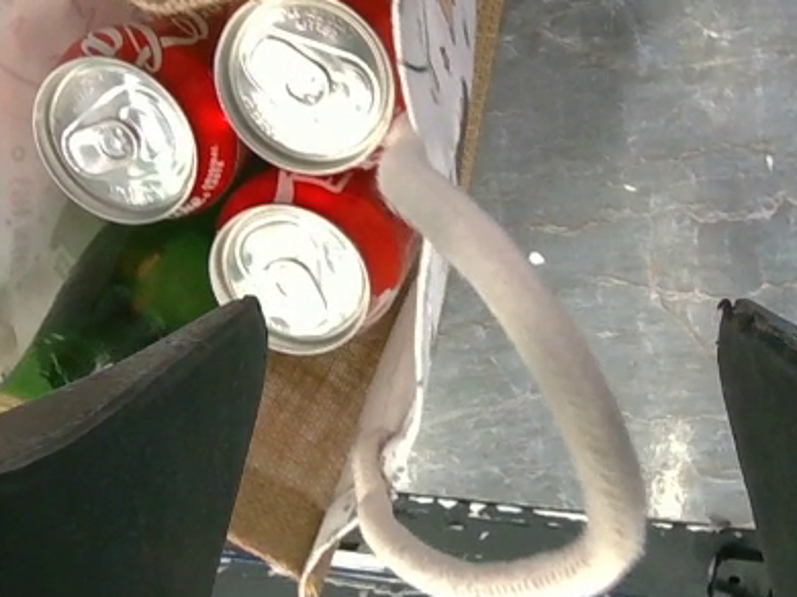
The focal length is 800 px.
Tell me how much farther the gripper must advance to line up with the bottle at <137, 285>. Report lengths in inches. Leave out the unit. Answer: 3.0
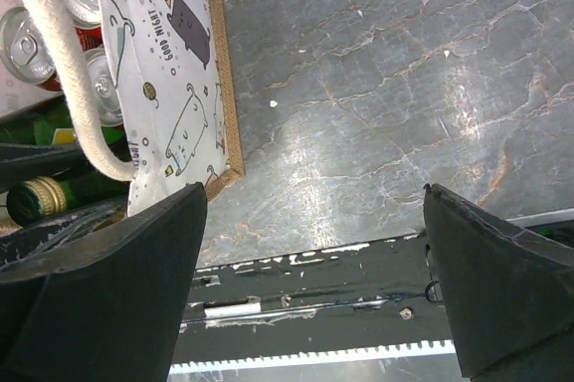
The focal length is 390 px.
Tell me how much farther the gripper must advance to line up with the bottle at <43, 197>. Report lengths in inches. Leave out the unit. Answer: 1.4
